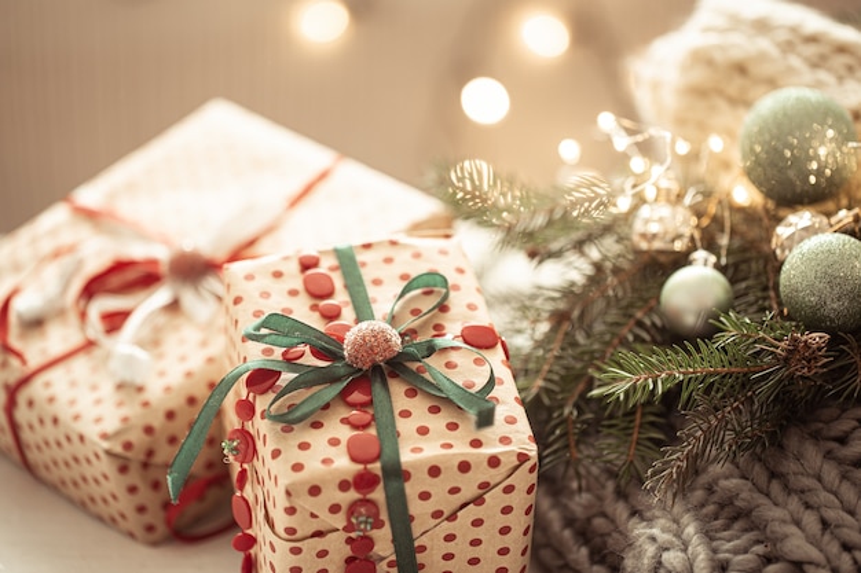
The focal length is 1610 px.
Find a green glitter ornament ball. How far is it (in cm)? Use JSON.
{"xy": [798, 146], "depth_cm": 80.6}
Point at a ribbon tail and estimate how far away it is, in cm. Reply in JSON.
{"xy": [206, 422], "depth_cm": 75.4}
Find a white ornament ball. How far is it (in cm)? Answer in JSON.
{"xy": [695, 300], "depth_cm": 79.8}
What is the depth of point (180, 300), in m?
0.88
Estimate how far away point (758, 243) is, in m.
0.86
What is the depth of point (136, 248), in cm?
91.3
